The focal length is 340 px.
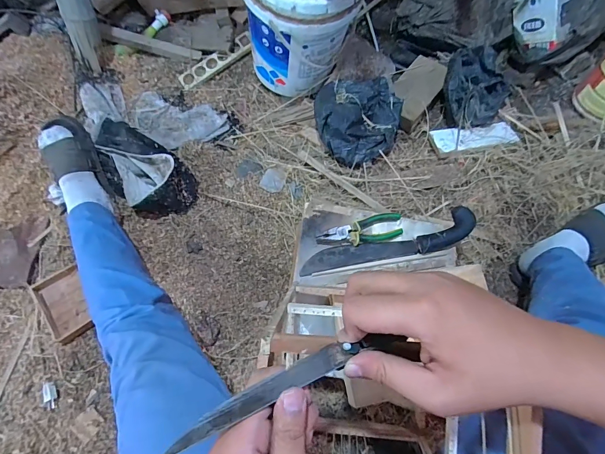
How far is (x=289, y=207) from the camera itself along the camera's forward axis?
87.9 centimetres

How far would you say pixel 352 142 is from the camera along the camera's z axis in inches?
36.26

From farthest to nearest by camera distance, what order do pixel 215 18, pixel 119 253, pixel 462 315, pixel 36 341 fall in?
1. pixel 215 18
2. pixel 36 341
3. pixel 119 253
4. pixel 462 315

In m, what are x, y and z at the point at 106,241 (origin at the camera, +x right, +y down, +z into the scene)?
(-0.416, 0.030, 0.726)

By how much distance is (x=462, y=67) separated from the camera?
3.092 ft

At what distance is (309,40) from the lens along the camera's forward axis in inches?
32.53

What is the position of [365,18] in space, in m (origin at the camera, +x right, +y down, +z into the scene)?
(0.215, -0.707, 1.158)

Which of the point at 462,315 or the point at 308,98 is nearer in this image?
the point at 462,315

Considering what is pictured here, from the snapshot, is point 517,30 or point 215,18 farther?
point 215,18

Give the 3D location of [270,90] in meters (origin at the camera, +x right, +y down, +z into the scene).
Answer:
(-0.100, -0.427, 1.063)

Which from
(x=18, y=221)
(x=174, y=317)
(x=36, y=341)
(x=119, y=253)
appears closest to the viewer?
(x=174, y=317)

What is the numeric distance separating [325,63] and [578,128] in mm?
717

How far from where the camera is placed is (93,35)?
36.99 inches

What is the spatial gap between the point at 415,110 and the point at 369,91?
0.14m

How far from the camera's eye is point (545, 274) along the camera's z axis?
2.194 feet

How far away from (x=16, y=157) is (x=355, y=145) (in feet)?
3.09

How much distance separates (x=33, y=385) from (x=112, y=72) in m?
0.87

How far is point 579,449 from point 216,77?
1.18 metres

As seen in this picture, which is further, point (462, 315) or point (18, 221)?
point (18, 221)

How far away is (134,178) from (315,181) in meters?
0.47

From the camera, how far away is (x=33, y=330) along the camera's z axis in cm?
80.2

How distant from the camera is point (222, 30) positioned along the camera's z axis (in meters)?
1.07

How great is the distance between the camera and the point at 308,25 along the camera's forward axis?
76.9 cm
